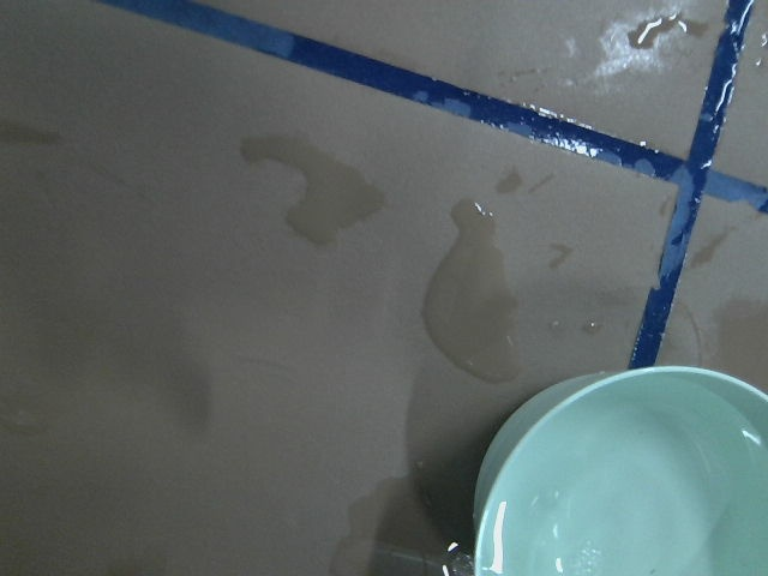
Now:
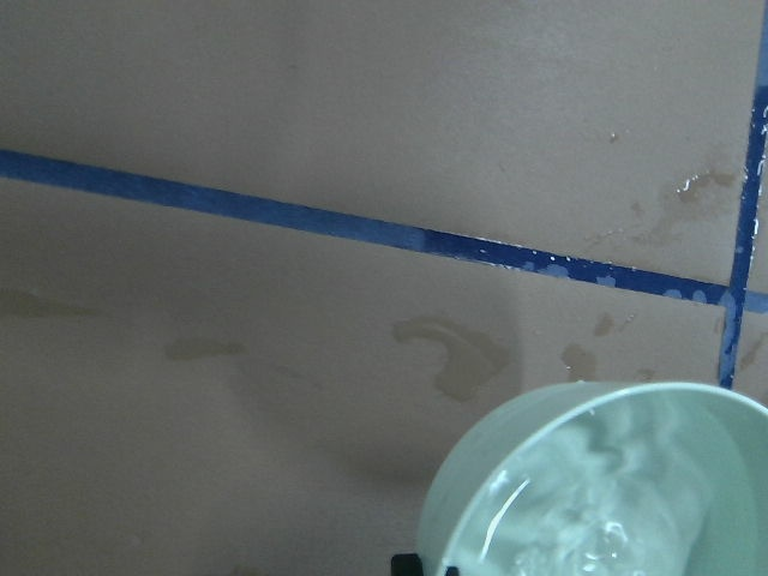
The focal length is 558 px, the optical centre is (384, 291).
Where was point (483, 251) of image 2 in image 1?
[365, 70]
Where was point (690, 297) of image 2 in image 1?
[632, 165]
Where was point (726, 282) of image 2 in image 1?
[684, 155]
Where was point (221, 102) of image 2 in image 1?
out of view
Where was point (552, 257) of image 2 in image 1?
[453, 90]
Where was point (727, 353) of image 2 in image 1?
[675, 243]
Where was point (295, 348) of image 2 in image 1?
[126, 149]
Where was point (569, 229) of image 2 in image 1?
[477, 59]
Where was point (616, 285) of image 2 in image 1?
[532, 135]
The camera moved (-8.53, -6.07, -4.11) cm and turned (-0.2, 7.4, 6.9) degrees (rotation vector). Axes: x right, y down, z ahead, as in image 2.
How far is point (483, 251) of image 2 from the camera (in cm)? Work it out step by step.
In image 1: (365, 70)
Lens distortion: small
With the camera's turn undone = (365, 70) rotated by (0.2, -7.4, -6.9) degrees = (265, 73)
Disparity in x = 265 - 483 = -218 px
Pixels from centre = 265 - 384 = -119 px
Depth = (focal length * move right - pixels from centre * move ahead) / disparity = (558 * (-8.53) - (-119) * (-4.11)) / (-218) = (-4759.74 - 489.09) / (-218) = -5248.83 / (-218) = 24.1 cm
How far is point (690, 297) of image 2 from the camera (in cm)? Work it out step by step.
In image 1: (632, 165)
Lens distortion: small
With the camera's turn undone = (632, 165) rotated by (0.2, -7.4, -6.9) degrees = (534, 145)
Disparity in x = 534 - 690 = -156 px
Pixels from centre = 534 - 384 = 150 px
Depth = (focal length * move right - pixels from centre * move ahead) / disparity = (558 * (-8.53) - 150 * (-4.11)) / (-156) = (-4759.74 - (-616.5)) / (-156) = -4143.24 / (-156) = 26.6 cm
